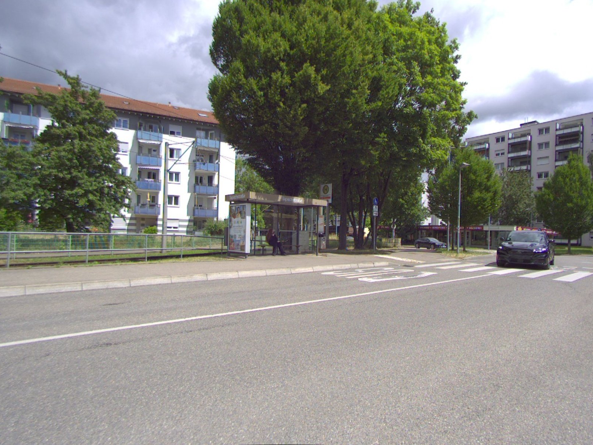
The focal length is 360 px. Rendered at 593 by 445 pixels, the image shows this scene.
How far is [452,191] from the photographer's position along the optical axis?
85.0 feet

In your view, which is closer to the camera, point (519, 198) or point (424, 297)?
point (424, 297)

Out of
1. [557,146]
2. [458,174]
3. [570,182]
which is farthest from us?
[557,146]

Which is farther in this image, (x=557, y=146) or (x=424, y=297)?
(x=557, y=146)

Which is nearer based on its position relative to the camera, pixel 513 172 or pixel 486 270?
pixel 486 270

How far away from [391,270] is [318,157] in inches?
272

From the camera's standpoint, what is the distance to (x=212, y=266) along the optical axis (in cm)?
1059

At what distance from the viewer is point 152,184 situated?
40881 millimetres

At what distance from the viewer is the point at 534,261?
17.5m

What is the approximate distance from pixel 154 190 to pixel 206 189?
6.10 metres

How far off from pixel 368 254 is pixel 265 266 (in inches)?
314

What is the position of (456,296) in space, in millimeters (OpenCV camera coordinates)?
(3482, 1560, 8071)

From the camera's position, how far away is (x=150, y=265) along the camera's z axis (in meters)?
10.1

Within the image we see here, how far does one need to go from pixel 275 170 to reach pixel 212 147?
29.0 metres

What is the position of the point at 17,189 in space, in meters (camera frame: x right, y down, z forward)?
(-14.99, -1.69, 19.16)

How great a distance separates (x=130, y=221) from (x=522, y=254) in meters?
38.1

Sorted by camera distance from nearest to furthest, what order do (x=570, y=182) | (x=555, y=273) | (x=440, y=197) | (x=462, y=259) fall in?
(x=555, y=273) → (x=462, y=259) → (x=440, y=197) → (x=570, y=182)

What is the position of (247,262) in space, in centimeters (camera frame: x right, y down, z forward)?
(-166, 128, 1212)

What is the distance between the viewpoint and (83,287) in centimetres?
775

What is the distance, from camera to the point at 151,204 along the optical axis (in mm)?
40830

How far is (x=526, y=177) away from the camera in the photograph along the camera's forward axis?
7001 centimetres

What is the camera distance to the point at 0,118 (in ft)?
117

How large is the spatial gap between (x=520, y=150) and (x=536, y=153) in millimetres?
2741
